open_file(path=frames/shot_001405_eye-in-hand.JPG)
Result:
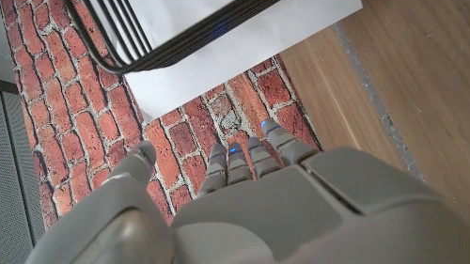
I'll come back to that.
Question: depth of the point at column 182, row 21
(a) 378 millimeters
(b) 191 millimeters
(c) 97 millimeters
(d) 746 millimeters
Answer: (b) 191 millimeters

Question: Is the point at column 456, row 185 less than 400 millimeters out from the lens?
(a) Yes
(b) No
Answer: (a) Yes

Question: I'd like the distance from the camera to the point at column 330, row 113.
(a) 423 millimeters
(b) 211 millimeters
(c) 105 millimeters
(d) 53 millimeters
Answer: (a) 423 millimeters

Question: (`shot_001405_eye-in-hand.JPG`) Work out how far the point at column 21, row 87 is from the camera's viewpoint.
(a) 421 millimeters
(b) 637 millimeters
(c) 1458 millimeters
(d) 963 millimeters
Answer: (b) 637 millimeters

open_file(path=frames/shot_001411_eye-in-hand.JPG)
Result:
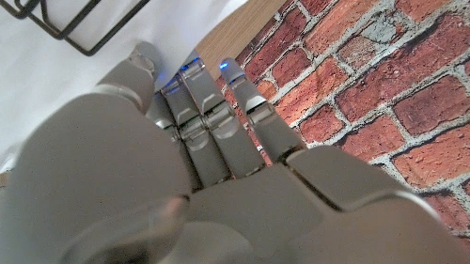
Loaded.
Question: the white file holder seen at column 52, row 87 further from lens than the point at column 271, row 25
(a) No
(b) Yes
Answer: (a) No

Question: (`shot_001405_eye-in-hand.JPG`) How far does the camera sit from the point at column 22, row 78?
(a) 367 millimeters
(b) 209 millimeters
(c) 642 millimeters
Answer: (c) 642 millimeters

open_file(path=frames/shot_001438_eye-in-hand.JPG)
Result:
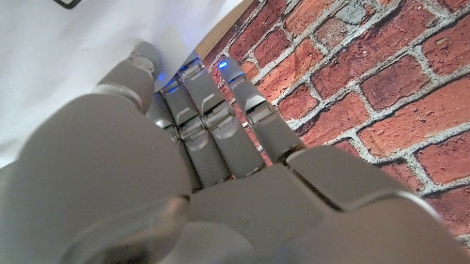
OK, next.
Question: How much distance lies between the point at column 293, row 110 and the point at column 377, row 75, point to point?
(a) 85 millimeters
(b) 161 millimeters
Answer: (b) 161 millimeters

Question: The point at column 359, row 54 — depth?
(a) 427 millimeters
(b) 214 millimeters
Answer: (a) 427 millimeters

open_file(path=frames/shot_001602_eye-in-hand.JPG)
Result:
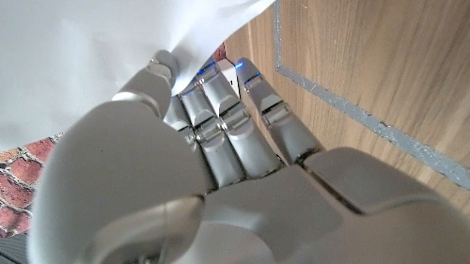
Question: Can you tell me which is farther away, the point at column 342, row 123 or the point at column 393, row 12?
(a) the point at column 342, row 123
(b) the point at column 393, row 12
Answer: (a) the point at column 342, row 123

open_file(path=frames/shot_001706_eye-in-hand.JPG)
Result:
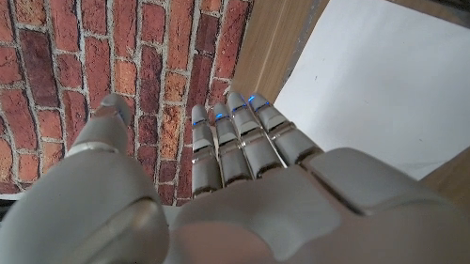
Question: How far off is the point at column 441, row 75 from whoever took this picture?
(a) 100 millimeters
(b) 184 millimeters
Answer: (b) 184 millimeters

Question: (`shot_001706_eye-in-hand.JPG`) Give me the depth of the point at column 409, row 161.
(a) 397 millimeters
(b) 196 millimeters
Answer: (b) 196 millimeters

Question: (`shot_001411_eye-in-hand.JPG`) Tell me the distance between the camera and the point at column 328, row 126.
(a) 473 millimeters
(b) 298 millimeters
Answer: (a) 473 millimeters

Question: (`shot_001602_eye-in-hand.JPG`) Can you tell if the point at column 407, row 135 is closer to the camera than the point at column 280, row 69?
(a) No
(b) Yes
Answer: (b) Yes

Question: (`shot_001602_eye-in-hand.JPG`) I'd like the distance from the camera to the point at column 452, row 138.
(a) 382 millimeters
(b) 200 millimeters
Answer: (b) 200 millimeters

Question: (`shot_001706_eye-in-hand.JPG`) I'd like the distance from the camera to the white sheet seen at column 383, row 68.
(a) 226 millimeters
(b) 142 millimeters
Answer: (a) 226 millimeters

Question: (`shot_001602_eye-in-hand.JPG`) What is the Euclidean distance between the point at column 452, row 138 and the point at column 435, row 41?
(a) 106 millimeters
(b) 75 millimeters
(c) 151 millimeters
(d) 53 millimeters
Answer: (b) 75 millimeters

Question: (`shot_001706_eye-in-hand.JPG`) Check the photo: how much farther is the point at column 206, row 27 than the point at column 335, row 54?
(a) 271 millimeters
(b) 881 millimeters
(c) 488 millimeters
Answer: (a) 271 millimeters

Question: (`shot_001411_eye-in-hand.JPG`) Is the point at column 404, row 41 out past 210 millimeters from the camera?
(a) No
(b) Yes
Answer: (b) Yes

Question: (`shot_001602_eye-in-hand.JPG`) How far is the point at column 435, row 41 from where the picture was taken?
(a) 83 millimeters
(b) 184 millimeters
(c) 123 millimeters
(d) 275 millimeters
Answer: (b) 184 millimeters

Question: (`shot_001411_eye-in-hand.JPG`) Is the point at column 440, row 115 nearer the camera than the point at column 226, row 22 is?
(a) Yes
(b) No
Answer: (a) Yes

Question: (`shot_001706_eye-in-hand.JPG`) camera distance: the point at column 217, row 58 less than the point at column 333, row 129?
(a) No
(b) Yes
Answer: (a) No

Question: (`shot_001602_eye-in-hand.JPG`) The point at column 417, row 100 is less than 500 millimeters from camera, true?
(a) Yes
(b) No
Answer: (a) Yes

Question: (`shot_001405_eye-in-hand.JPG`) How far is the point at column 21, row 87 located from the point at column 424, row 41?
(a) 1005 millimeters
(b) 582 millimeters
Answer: (a) 1005 millimeters

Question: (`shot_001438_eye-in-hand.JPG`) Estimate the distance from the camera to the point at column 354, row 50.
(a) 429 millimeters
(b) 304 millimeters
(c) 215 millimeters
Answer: (a) 429 millimeters

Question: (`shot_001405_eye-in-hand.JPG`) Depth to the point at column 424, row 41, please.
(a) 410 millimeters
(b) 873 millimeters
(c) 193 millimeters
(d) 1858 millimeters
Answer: (c) 193 millimeters

